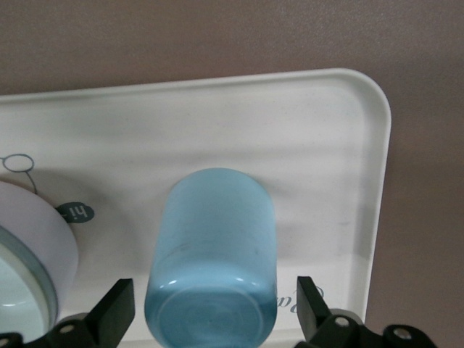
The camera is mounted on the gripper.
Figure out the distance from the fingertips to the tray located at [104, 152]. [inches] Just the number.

4.1

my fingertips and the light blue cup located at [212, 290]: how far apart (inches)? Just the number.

2.4

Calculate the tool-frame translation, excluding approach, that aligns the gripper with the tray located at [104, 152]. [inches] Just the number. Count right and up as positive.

[-2.7, 3.0]

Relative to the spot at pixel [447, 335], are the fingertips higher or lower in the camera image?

higher

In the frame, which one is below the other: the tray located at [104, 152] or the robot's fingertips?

the robot's fingertips

